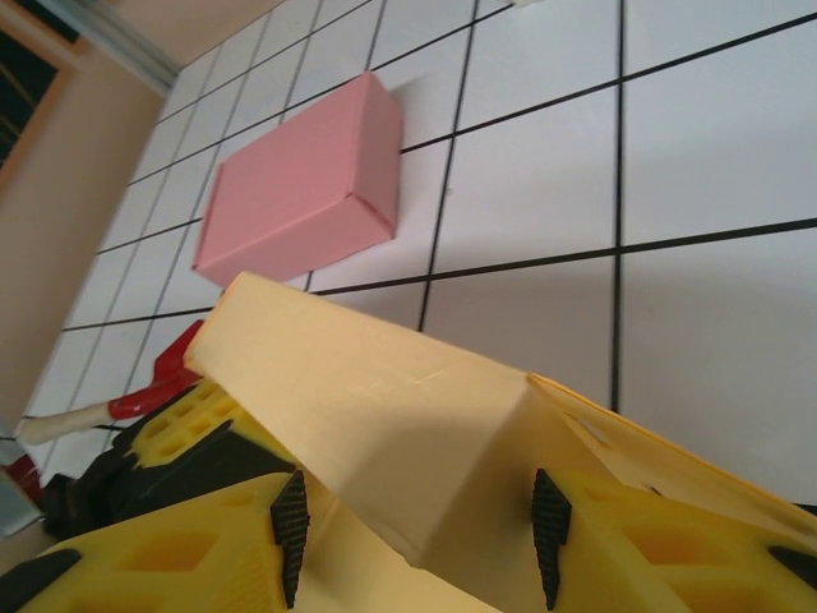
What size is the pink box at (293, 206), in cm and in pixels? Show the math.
Actual span ≈ 16.8 cm
Opposite edges: (193, 268), (399, 142)
Span in pixels = √((399 − 193)² + (268 − 142)²) = 241 px
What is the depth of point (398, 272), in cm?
29.5
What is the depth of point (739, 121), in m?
0.21
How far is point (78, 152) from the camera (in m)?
0.67
